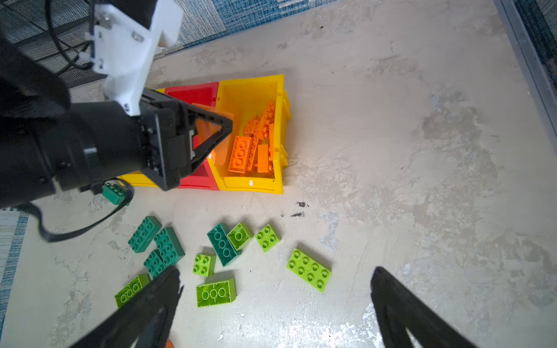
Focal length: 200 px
To slide the teal brick seen at <144, 235> to the horizontal centre of the photo, which way should it move, left or right? Return JSON.
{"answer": "right"}
Would choosing the teal brick seen at <144, 235> be an error if the request was for whichever of the teal brick seen at <144, 235> and the orange brick seen at <240, 150> is further left in the image? Return JSON.
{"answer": "no"}
